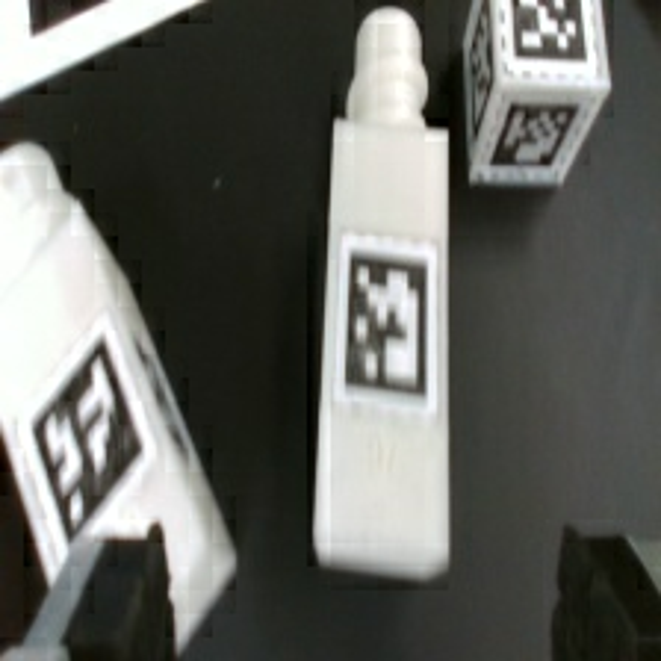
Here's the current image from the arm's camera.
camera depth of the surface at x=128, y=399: 11.1 centimetres.
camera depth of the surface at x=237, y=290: 14.9 centimetres.
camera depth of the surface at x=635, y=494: 13.7 centimetres.
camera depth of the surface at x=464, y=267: 15.0 centimetres.
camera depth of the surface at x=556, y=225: 15.3 centimetres.
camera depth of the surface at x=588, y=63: 12.9 centimetres.
